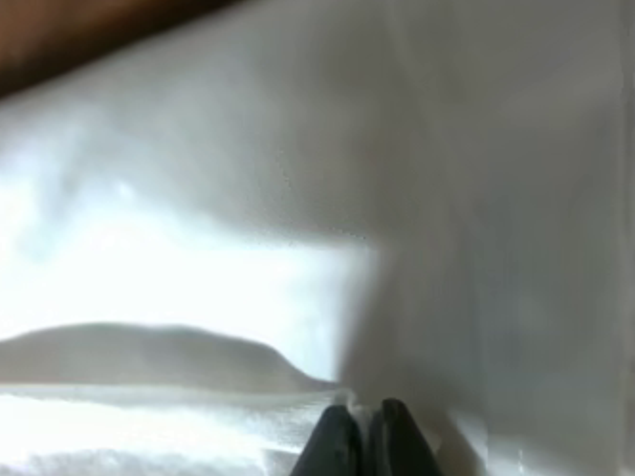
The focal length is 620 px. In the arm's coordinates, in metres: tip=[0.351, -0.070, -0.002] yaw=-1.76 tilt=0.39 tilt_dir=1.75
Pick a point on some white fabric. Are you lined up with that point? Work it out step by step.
White fabric: at (538, 182)
Where the gripper would land: (376, 413)
Offset right in the picture ~ 0.018 m
Offset up in the picture ~ 0.044 m
Picture right, in the arm's axes = (cos(yaw), sin(yaw)) = (cos(-1.76), sin(-1.76)) = (-0.188, -0.982)
Picture up, in the arm's axes = (-sin(yaw), cos(yaw)) = (0.982, -0.188)
Move = offset right * picture right + offset up * picture up = 0.018 * (-0.188, -0.982) + 0.044 * (0.982, -0.188) = (0.040, -0.026) m
Goal = tip + move = (0.351, -0.070) + (0.040, -0.026) = (0.391, -0.096) m
Length of the move = sqrt(0.040**2 + (-0.026)**2) = 0.048 m
Lined up (within 0.02 m)? 0.048 >= 0.02, so no
